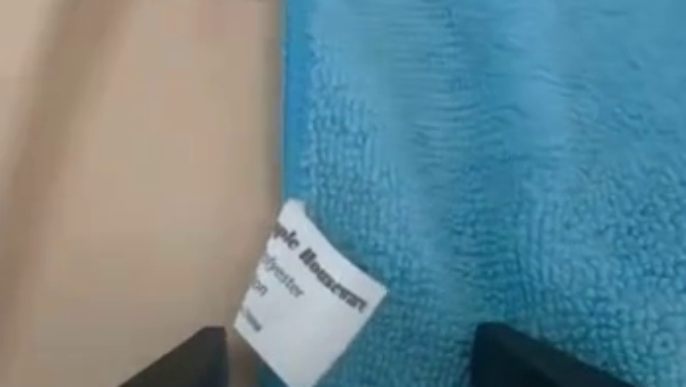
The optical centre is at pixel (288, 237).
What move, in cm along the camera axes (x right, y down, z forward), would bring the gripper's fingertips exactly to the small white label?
[-0.7, -0.7, 0.3]
